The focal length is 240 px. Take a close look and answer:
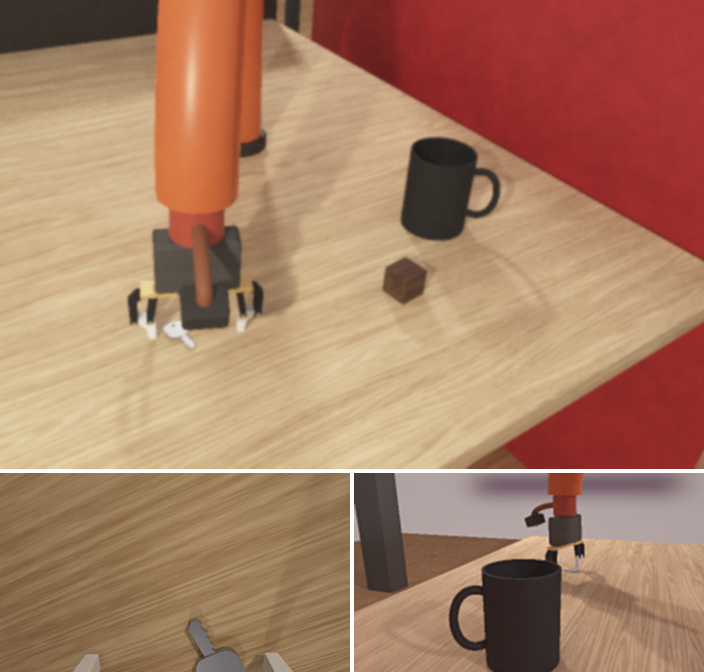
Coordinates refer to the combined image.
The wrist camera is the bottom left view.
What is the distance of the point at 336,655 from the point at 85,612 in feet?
0.42

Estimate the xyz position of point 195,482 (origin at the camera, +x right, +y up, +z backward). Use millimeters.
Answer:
(8, 34, -92)

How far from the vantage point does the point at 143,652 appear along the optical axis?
0.12 meters

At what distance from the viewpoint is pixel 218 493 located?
93mm

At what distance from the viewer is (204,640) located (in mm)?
116

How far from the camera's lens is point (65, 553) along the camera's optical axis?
102mm

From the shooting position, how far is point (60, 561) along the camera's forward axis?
0.338 feet

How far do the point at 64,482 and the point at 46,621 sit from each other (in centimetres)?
6.4

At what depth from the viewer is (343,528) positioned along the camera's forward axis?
99 mm

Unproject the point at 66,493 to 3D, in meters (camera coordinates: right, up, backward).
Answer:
(-0.041, 0.030, -0.092)

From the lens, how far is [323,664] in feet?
0.42

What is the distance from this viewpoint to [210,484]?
92mm
